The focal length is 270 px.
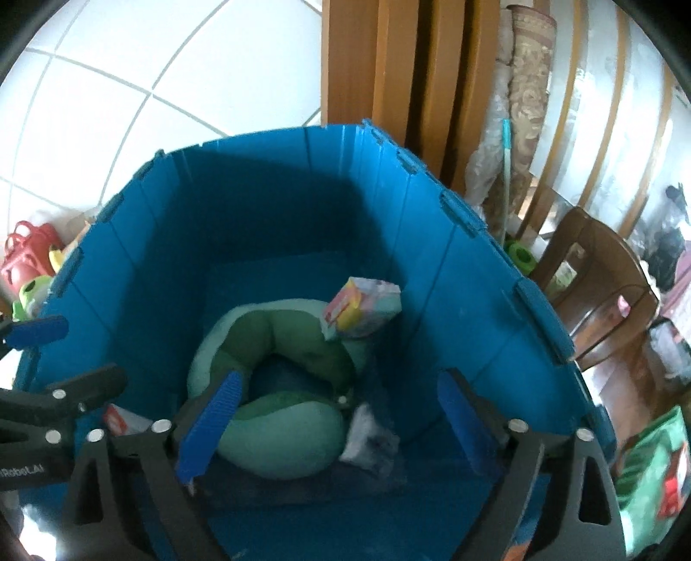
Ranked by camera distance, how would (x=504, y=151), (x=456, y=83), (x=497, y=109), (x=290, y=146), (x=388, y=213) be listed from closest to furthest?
(x=388, y=213)
(x=290, y=146)
(x=456, y=83)
(x=497, y=109)
(x=504, y=151)

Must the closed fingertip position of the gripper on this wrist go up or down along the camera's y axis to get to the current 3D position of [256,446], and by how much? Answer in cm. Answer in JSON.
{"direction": "down", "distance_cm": 14.0}

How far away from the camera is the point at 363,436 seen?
30.1 centimetres

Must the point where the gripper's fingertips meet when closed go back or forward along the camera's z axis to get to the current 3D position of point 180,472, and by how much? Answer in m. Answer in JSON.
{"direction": "back", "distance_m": 0.079}

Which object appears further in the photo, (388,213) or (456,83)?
(456,83)

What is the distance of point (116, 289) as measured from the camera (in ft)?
0.762

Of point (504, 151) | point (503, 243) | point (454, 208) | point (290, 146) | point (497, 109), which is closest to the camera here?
point (454, 208)

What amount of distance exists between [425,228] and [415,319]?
0.337 ft

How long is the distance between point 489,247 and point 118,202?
41.2 cm

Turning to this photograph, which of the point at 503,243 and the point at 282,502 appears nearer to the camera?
the point at 282,502

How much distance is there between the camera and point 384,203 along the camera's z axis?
1.175ft

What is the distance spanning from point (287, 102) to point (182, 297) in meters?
0.545

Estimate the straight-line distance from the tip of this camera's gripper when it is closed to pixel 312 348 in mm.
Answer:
235

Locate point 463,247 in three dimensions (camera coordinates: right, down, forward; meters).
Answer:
(0.102, -0.039, 0.202)

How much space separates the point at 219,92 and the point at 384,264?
591mm

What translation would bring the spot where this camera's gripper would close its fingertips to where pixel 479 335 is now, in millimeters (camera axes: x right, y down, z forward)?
(109, -4, 60)

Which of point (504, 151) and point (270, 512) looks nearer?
point (270, 512)

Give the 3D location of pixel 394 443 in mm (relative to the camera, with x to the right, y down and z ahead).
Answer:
(76, 210, 327)

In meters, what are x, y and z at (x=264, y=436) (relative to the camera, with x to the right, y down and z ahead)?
(-0.086, 0.163, 0.267)

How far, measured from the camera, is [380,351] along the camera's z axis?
415 mm

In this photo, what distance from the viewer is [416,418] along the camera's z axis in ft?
0.969

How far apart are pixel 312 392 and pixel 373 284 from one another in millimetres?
200

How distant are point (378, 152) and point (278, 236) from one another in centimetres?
29.4

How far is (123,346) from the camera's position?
0.229 meters

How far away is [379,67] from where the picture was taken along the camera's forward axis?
44.6cm

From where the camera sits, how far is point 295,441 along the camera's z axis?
26.8cm

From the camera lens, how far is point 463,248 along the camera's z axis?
202 millimetres
